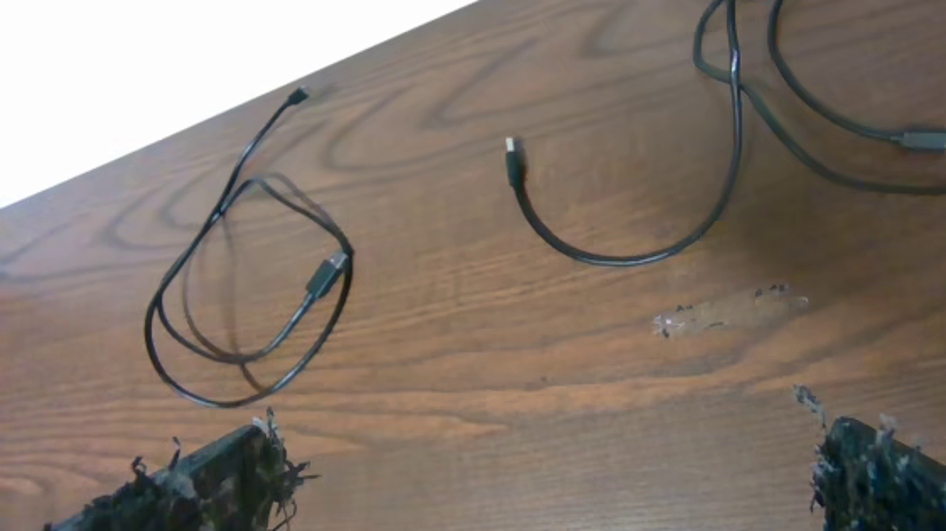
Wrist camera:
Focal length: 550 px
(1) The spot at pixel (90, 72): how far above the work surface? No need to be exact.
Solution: ~9 cm
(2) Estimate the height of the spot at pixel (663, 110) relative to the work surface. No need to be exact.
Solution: ~0 cm
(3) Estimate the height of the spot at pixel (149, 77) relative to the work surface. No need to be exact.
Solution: ~6 cm
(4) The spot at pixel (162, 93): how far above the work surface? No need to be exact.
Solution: ~4 cm
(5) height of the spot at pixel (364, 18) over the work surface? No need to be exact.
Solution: ~3 cm
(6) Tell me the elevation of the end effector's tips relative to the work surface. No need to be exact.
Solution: ~21 cm
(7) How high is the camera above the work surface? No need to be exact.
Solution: ~31 cm
